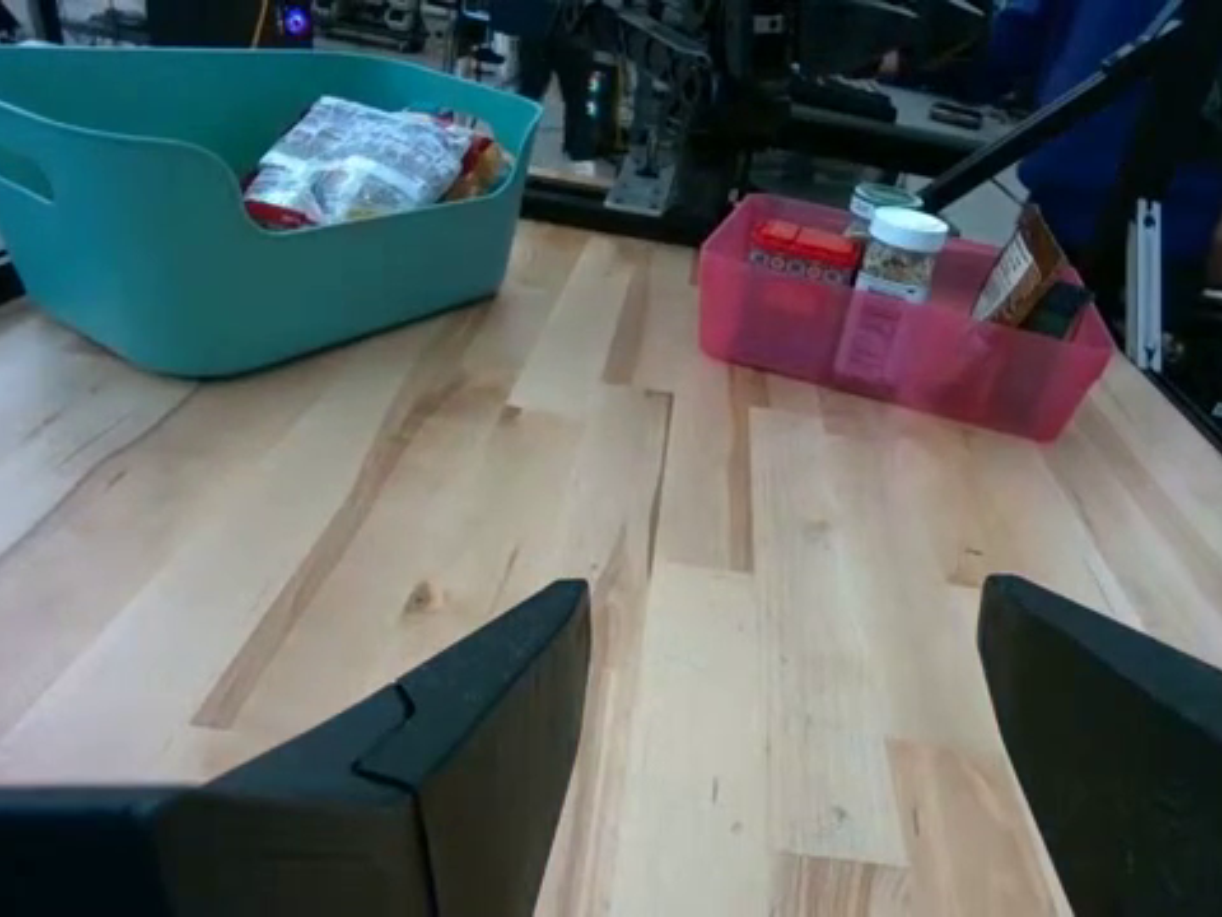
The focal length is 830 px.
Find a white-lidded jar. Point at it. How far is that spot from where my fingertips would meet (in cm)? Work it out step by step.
Where the fingertips would meet: at (791, 610), depth ~ 11.0 cm
White-lidded jar: at (907, 230), depth ~ 46.9 cm
Forward = object depth - fingertip depth = 46.9 - 11.0 = 35.9 cm
Right of the fingertips ~ 10.0 cm
Down from the fingertips ~ -15.3 cm
Straight-line distance = sqrt(forward**2 + right**2 + down**2) = sqrt(35.9**2 + 10.0**2 + (-15.3)**2) = 40.3 cm
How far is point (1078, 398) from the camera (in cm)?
49.2
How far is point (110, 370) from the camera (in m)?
0.397
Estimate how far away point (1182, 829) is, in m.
0.068
